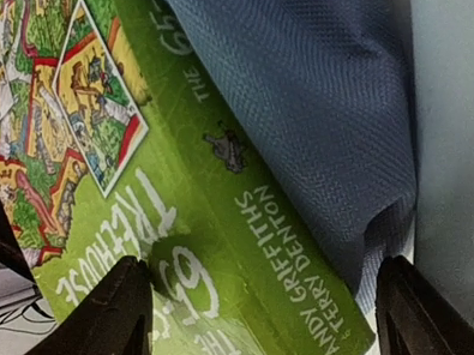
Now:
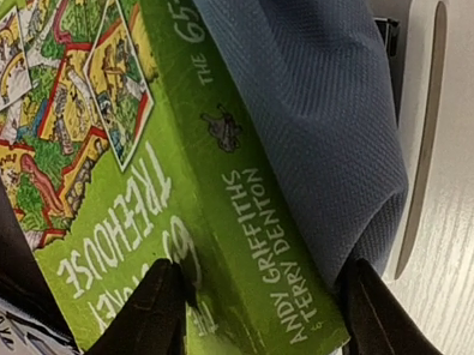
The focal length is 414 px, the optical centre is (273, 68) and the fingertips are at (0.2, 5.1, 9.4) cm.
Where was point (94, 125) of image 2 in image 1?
[69, 146]
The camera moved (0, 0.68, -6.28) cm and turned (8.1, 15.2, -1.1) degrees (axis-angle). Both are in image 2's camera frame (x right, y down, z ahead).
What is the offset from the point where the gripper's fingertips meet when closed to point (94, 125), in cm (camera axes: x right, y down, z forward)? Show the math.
Same point in image 1: (69, 146)
Lens distortion: large, but it mostly cancels out here
Without the rotation = (69, 146) rotated by (-8.1, -15.2, 1.1) degrees = (-109, 226)
Parallax in x = -109 − 94 = -203 px
Pixels from centre = -109 − 273 = -382 px
Depth = (focal length × move right − pixels from centre × move ahead) ÷ parallax = (414 × 0 − (-382) × (-6.28)) ÷ (-203) = (0 − 2398.96) ÷ (-203) = -2398.96 ÷ (-203) = 11.8 cm
Right of the camera ≈ -5.5 cm
Down from the camera ≈ 1.7 cm
From the fingertips = (right, down, depth) − fingertips = (-5.5, 1.7, 11.8) − (0.2, 5.1, 9.4) = (-5.7, -3.4, 2.4) cm
Between the fingers? no
